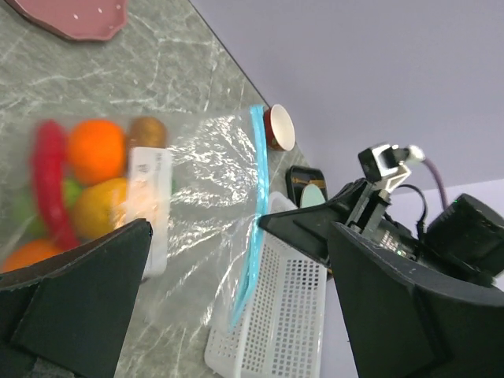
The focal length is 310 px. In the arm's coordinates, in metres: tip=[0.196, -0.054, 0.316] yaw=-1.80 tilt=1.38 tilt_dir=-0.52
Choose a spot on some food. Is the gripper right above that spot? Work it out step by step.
Food: at (100, 222)
Spot straight below the gripper: (1, 262)
Offset right in the picture: about 0.015 m
Offset up in the picture: about 0.026 m
Picture right, in the arm's axes = (cos(yaw), sin(yaw)) = (cos(-1.80), sin(-1.80)) = (-0.227, -0.974)
Picture up, in the arm's axes = (-sin(yaw), cos(yaw)) = (0.974, -0.227)
Move = offset right * picture right + offset up * picture up = 0.015 * (-0.227, -0.974) + 0.026 * (0.974, -0.227) = (0.022, -0.021) m
New position = tip + move = (0.196, -0.054) + (0.022, -0.021) = (0.218, -0.075) m
Length of the move = sqrt(0.022^2 + (-0.021)^2) = 0.030 m
Lined up (within 0.02 m)? 0.030 >= 0.02, so no
